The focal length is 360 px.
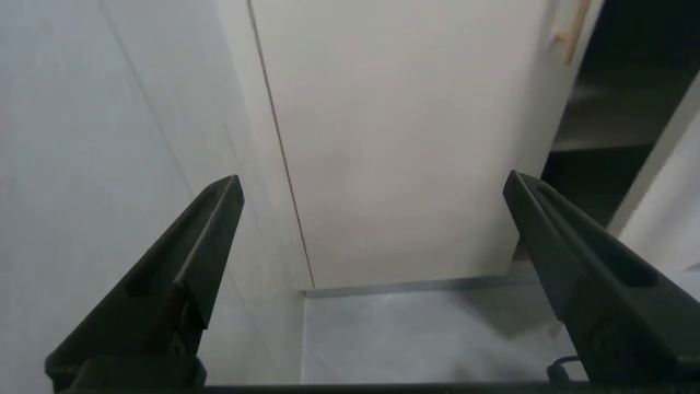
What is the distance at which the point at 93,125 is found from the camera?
22.0cm

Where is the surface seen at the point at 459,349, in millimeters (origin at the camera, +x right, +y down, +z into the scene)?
(233, 313, 751)

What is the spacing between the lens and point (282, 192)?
655mm

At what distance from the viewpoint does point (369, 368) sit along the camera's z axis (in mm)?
730

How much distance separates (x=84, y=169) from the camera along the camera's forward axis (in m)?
0.210

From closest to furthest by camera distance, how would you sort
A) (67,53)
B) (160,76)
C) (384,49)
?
1. (67,53)
2. (160,76)
3. (384,49)

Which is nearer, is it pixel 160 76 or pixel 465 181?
pixel 160 76

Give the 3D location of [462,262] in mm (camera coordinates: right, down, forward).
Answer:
(253, 136, 803)

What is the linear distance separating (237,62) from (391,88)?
22.3 cm

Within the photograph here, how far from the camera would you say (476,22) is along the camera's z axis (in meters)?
0.473

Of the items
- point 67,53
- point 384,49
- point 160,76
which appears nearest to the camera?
point 67,53

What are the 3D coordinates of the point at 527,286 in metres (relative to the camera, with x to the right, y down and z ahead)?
(0.430, 0.205, 0.860)

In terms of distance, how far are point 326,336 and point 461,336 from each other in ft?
0.958

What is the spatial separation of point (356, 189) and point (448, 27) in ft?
0.989

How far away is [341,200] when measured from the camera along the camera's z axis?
0.670 metres

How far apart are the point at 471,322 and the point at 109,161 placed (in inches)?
30.30

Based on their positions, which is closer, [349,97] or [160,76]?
[160,76]

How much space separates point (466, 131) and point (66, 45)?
517 millimetres

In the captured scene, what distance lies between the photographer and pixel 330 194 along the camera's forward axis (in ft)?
2.170

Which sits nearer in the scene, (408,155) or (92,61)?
(92,61)

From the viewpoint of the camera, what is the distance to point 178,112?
329mm

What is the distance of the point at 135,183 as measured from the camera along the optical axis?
0.256 meters

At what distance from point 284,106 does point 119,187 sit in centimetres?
34.3
